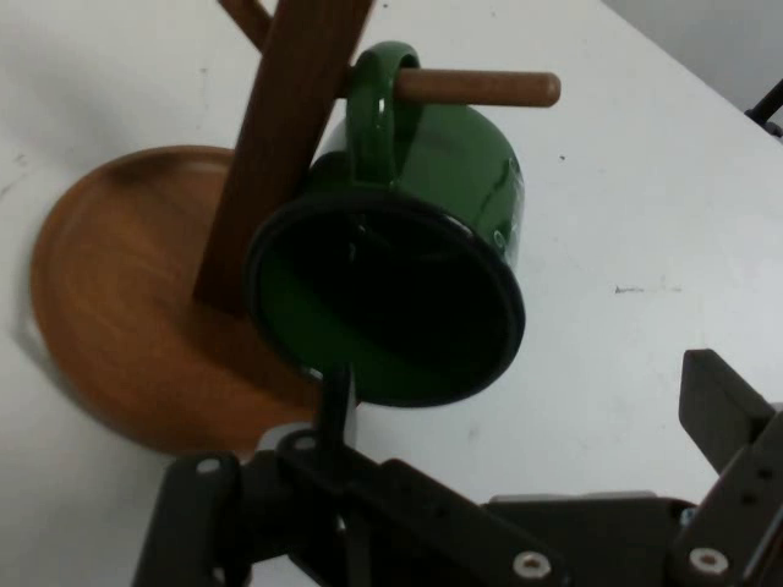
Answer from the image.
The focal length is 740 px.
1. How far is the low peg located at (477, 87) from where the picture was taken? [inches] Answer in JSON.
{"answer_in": 7.9}
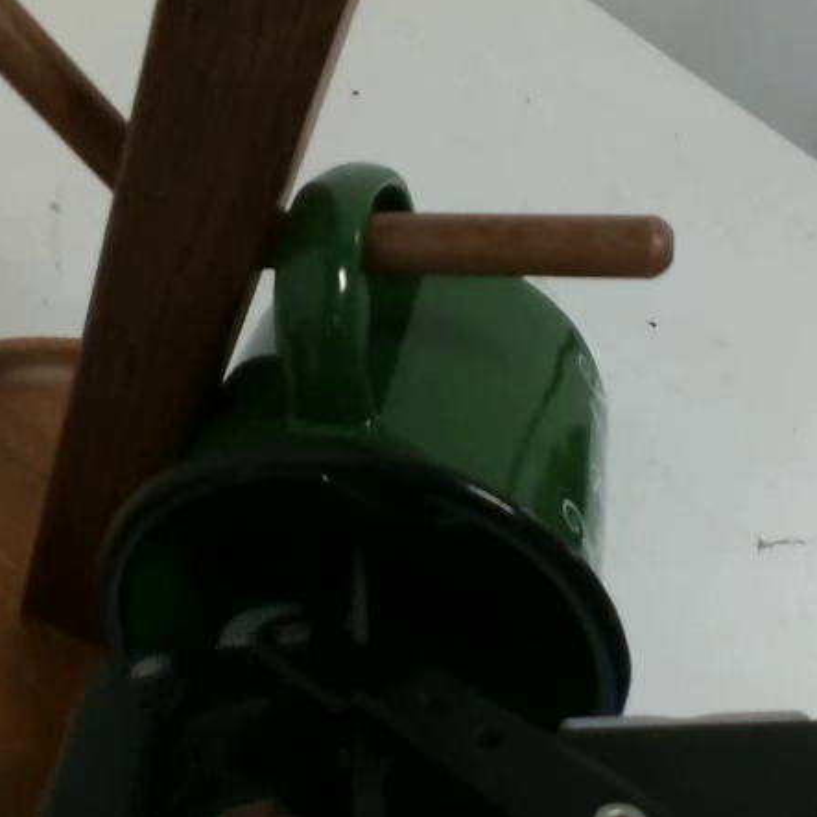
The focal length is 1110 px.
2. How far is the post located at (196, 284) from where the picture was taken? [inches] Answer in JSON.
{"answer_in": 6.7}
